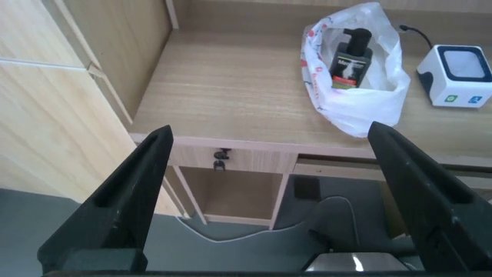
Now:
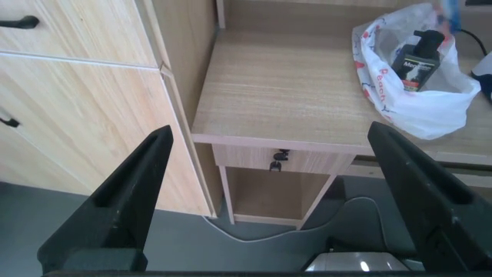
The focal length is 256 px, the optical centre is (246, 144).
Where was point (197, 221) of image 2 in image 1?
[170, 221]
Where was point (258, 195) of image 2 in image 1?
[229, 195]
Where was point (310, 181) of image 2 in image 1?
[276, 180]
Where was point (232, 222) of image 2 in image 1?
[204, 223]
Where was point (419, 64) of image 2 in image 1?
[351, 62]
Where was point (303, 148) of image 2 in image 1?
[240, 146]
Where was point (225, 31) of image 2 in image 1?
[178, 31]
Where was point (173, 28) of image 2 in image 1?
[101, 28]
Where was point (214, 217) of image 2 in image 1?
[187, 217]
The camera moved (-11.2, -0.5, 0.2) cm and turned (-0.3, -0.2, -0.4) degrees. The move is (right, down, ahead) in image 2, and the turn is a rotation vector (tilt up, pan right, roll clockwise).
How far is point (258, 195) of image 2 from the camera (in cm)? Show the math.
In image 1: (229, 195)
Lens distortion: small
Corrected for the turn = (229, 195) rotated by (0.3, 0.2, 0.4) degrees = (230, 193)
Disparity in x = 230 - 258 = -28 px
Pixels from centre = 230 - 246 = -16 px
Depth = (focal length × move right - pixels from centre × move ahead) / disparity = (256 × (-11.2) - (-16) × 0.2) / (-28) = (-2867.2 - (-3.2)) / (-28) = -2864 / (-28) = 102.3 cm
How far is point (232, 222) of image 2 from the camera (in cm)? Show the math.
In image 1: (204, 223)
Lens distortion: small
Corrected for the turn = (204, 223) rotated by (0.3, 0.2, 0.4) degrees = (204, 221)
Disparity in x = 204 - 232 = -28 px
Pixels from centre = 204 - 246 = -42 px
Depth = (focal length × move right - pixels from centre × move ahead) / disparity = (256 × (-11.2) - (-42) × 0.2) / (-28) = (-2867.2 - (-8.4)) / (-28) = -2858.8 / (-28) = 102.1 cm
